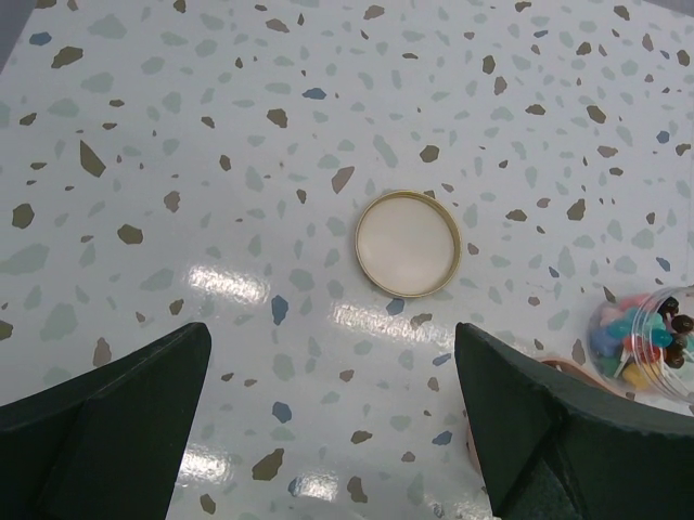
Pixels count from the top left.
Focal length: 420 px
how far apart the lid @ (409,244) and the jar @ (645,341)
(Unit: inches)
=> 7.4 inches
Where along the depth axis is the jar @ (645,341), counting from the camera in inches?
=> 12.1 inches
Please estimate how far the surface at (567,183) lies from the surface at (395,28). (Unit: inches)
=> 8.3 inches
